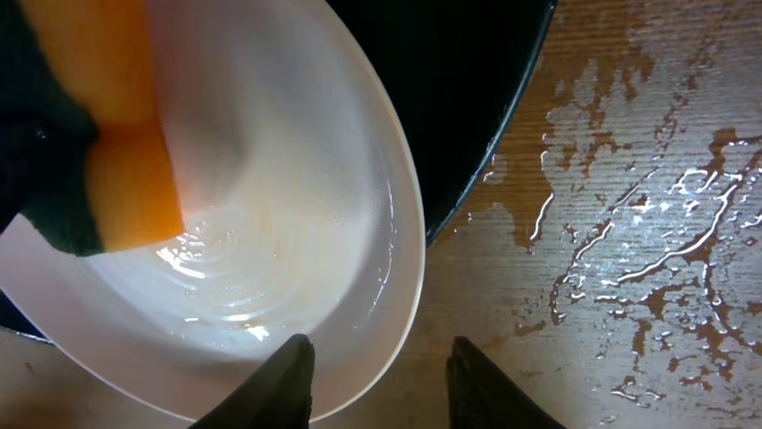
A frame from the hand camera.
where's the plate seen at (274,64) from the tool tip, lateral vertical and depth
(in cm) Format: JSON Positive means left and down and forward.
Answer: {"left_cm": 3.2, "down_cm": -6.3, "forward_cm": 5.6}
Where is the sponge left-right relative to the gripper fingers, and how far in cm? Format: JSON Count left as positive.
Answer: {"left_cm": 8.9}
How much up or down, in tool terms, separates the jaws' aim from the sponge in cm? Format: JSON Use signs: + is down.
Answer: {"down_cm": -2.2}
